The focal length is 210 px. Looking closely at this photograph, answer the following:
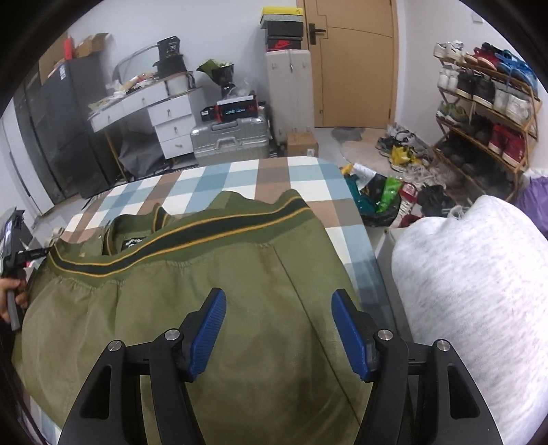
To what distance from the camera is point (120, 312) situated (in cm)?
16.6

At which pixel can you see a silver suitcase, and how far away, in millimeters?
(229,137), 1059 millimeters

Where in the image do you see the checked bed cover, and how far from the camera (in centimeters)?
(240, 178), 37.8 centimeters

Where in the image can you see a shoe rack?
(486, 103)

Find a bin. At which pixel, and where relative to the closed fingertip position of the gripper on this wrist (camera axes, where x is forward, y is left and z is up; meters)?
[380, 202], offset (0.438, -0.299, 0.134)

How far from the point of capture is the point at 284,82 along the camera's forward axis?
1.001 m

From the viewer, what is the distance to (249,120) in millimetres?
1007

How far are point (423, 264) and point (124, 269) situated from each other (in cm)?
30.0

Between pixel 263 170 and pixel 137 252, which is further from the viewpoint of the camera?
pixel 263 170

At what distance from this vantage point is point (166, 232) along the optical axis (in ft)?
0.737

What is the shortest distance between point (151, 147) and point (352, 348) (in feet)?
5.888

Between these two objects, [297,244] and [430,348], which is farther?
[297,244]

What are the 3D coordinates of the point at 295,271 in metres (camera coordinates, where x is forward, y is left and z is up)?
(0.198, -0.016, -0.035)

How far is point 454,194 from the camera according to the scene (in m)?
0.858

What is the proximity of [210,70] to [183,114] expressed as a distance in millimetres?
384

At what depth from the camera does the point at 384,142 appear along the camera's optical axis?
1253 millimetres

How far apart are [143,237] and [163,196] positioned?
11.5 centimetres

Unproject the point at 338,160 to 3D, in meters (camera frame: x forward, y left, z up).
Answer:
(1.220, -0.369, 0.465)

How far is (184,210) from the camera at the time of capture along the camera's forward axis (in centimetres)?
33.0

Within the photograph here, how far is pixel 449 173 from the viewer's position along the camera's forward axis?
3.072ft

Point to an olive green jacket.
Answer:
(206, 284)
